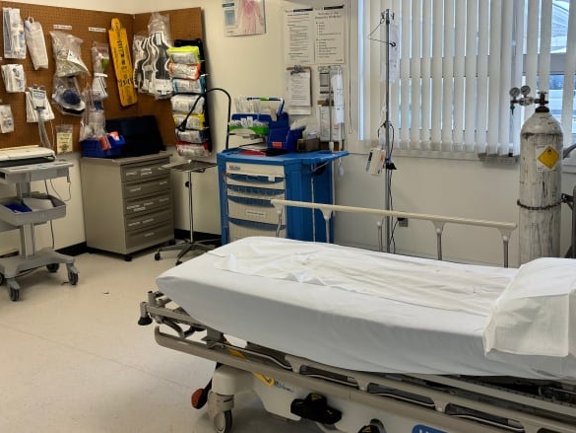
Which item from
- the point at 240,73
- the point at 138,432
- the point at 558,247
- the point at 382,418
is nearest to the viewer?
the point at 382,418

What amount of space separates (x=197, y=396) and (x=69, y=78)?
11.3 ft

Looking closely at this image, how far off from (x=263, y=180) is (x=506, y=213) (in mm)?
1719

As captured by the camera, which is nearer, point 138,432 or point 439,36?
point 138,432

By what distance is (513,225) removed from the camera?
2.71 m

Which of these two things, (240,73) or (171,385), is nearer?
(171,385)

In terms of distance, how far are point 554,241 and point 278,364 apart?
6.49 ft

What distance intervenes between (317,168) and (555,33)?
1825 millimetres

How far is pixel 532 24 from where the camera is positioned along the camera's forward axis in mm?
3801

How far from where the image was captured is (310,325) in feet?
7.63

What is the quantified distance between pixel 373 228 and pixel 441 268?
2.12 metres

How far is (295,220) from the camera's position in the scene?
14.6 ft

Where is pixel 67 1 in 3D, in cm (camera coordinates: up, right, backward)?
(180, -185, -528)

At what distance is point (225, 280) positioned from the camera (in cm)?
262

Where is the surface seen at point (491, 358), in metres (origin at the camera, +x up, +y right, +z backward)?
(-0.44, 0.64, -1.92)

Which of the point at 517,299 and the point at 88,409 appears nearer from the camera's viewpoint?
the point at 517,299

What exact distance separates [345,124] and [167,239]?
6.74 feet

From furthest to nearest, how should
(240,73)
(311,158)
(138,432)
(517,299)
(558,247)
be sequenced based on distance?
(240,73)
(311,158)
(558,247)
(138,432)
(517,299)

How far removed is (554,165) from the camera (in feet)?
11.4

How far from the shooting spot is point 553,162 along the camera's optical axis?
347 centimetres

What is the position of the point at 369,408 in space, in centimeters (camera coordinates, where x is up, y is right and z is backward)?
(-72, 31, -234)

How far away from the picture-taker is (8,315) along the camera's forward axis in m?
4.31

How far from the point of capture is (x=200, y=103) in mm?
5435
